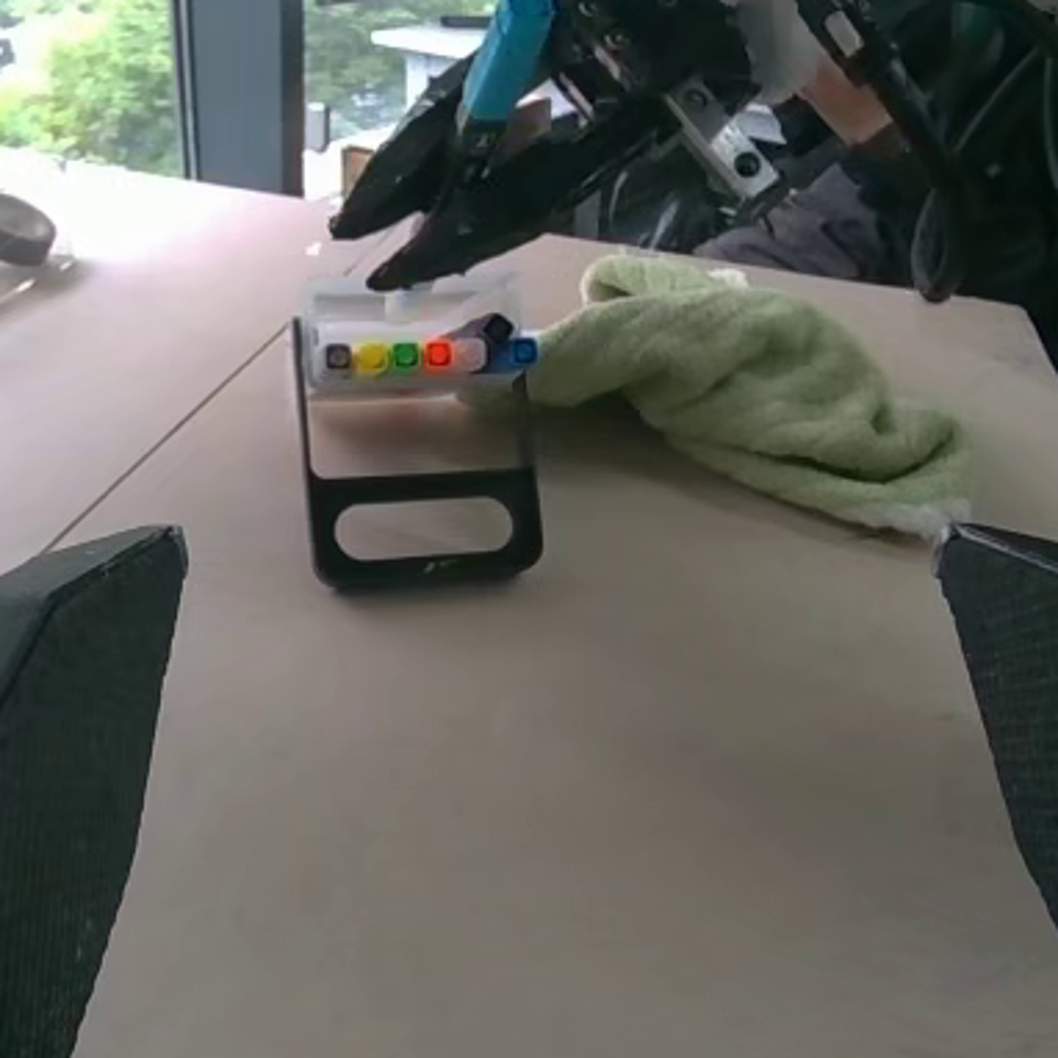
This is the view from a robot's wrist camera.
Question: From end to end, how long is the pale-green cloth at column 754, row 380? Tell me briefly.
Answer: 6.4 inches, roughly.

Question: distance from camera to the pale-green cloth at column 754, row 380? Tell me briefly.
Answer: Roughly 16.7 inches.

